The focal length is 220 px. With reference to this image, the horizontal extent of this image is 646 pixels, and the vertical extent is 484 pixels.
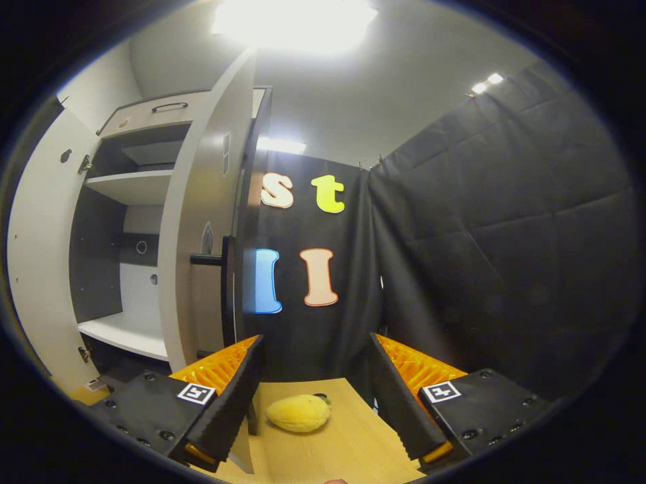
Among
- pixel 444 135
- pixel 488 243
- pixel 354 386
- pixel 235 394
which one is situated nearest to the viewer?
pixel 235 394

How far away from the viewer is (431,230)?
809mm

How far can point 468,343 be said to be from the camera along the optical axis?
1.801 feet

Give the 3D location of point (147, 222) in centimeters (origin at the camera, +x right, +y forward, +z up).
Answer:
(-64.6, 59.6, 8.8)

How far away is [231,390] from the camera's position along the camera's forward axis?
0.070 metres

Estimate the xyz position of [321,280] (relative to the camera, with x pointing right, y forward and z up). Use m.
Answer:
(-0.004, 1.029, -0.214)

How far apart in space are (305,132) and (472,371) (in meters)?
2.413

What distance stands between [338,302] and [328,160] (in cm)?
97.9

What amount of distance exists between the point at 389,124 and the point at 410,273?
174.8 centimetres

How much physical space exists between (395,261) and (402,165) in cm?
57.0

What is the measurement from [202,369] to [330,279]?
976 mm

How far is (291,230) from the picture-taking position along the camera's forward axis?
1055 mm

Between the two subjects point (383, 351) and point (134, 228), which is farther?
point (134, 228)

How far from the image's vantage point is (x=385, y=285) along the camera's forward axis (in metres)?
1.040

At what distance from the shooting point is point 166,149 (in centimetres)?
51.2

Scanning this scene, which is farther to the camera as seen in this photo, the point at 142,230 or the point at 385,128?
the point at 385,128

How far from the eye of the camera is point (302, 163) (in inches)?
47.97

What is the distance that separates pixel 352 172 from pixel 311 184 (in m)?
0.329

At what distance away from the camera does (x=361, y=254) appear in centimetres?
112.1

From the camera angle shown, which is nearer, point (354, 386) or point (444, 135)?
point (444, 135)

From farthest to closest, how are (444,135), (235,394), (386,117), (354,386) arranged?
(386,117) → (354,386) → (444,135) → (235,394)

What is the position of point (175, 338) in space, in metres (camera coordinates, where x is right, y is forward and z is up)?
(-0.113, 0.121, -0.085)

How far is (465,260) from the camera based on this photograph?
634 mm
